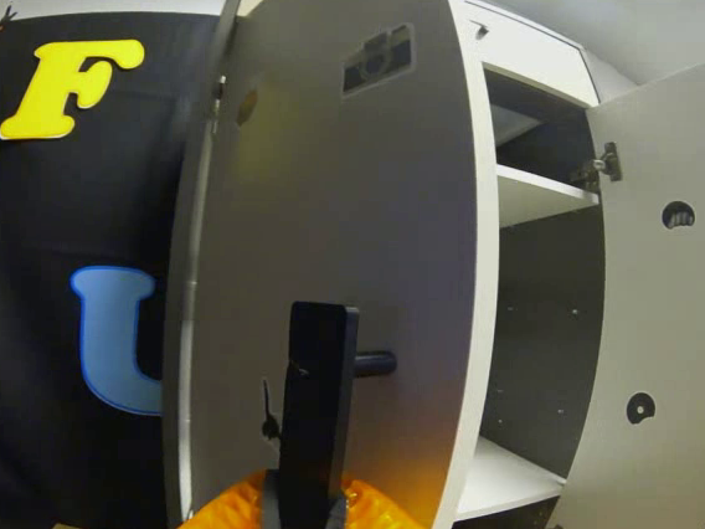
How far does the camera sit from the spot at (78, 152)? (in inches) Reply in plain English.
Answer:
The depth is 24.6 in.
Find which of the spot at (186, 307) and the spot at (612, 204) lies farther from the camera. Reply in plain English.
Answer:
The spot at (612, 204) is further away.
Find the distance between the spot at (75, 175) and the camera. (in inches) Reply in plain English.
Answer:
About 24.5 in.
Distance from the spot at (75, 175) to the spot at (24, 301)? (in inches) Reply in plain English.
Answer:
The distance is about 11.7 in.
Give the depth of the spot at (127, 528) relative to the camera. (in inches) Reply in plain English.
Answer:
Looks like 22.6 in.
